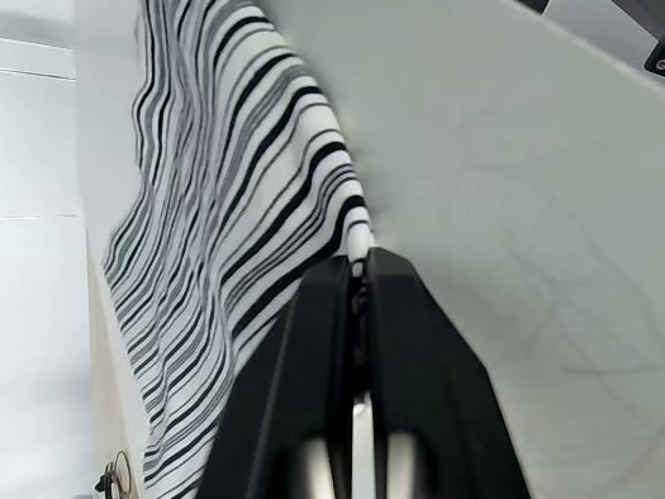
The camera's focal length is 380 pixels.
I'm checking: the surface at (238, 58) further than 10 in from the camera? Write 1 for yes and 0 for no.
0
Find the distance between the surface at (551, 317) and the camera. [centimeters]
7.7 cm
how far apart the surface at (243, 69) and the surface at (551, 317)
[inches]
4.6 in
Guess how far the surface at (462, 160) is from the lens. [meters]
0.088 m
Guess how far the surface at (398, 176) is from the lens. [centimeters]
9.8 cm
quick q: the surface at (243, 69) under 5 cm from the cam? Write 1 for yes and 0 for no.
0
